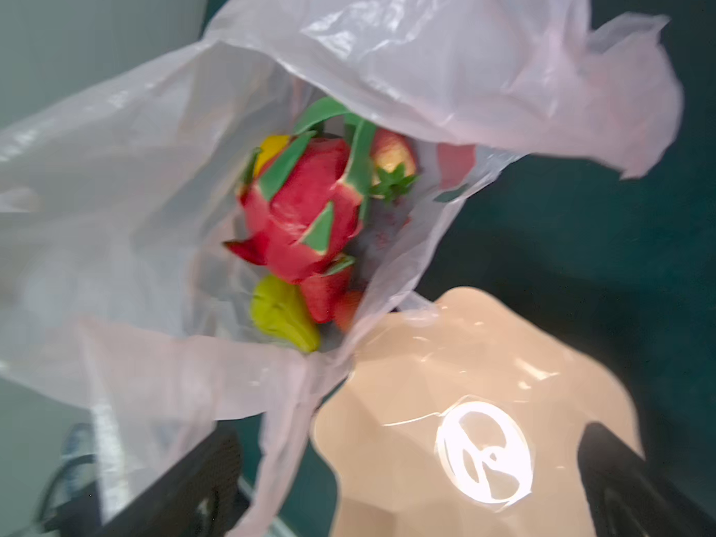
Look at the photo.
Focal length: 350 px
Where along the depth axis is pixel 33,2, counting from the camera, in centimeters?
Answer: Approximately 48.3 cm.
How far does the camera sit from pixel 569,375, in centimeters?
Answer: Approximately 20.8 cm.
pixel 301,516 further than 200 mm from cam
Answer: Yes.
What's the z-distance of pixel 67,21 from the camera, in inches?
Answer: Approximately 20.0 in.
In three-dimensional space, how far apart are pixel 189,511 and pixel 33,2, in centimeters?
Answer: Approximately 65.9 cm.
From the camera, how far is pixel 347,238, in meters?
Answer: Approximately 0.287 m.
